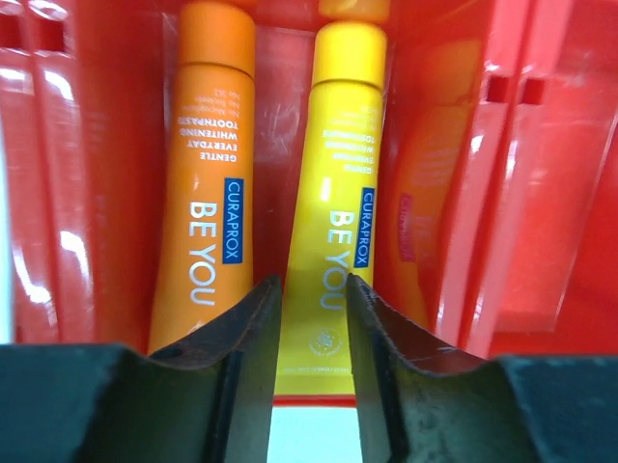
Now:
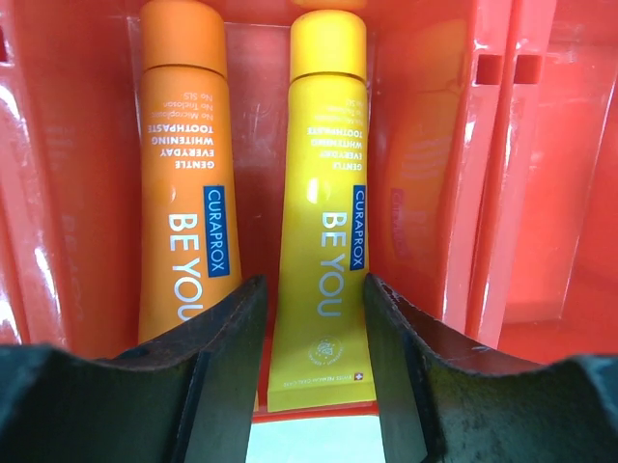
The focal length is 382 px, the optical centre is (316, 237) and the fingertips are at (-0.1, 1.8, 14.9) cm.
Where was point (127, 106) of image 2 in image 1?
[156, 98]
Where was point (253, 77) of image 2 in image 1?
[276, 79]
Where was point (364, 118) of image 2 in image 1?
[378, 124]
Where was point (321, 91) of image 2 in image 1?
[339, 96]
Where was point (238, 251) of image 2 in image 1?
[251, 241]
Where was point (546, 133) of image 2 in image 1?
[550, 152]
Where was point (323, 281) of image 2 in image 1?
[327, 275]
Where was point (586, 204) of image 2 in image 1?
[585, 223]
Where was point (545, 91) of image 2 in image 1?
[550, 112]
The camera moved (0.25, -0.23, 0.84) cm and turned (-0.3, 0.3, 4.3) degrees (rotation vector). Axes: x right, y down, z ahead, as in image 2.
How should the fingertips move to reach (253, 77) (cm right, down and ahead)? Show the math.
In image 1: (276, 79)
Lens distortion: small
Without the rotation = (276, 79) rotated by (0.3, -0.3, -4.3) degrees = (262, 80)
Disparity in x = 262 − 253 = 9 px, too small to triangulate
Depth ≈ 15.3 cm
Right of the camera = (x − centre x) × depth / focal length = (253 − 316) × 15.3 / 382 = -2.5 cm
Down from the camera = (y − centre y) × depth / focal length = (77 − 237) × 15.3 / 382 = -6.4 cm
Offset = (right, down, depth) − fingertips = (-2.5, -6.4, 15.3) − (-0.1, 1.8, 14.9) = (-2.4, -8.2, 0.4) cm
Would the fingertips close on that exact spot? no
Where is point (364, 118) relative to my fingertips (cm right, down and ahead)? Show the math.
In image 1: (378, 124)
Lens distortion: small
Without the rotation = (378, 124) rotated by (0.3, -0.3, -4.3) degrees = (367, 118)
Disparity in x = 367 − 364 = 3 px, too small to triangulate
Depth ≈ 13.9 cm
Right of the camera = (x − centre x) × depth / focal length = (364 − 316) × 13.9 / 382 = 1.7 cm
Down from the camera = (y − centre y) × depth / focal length = (118 − 237) × 13.9 / 382 = -4.3 cm
Offset = (right, down, depth) − fingertips = (1.7, -4.3, 13.9) − (-0.1, 1.8, 14.9) = (1.8, -6.1, -1.0) cm
Would the fingertips close on that exact spot? no
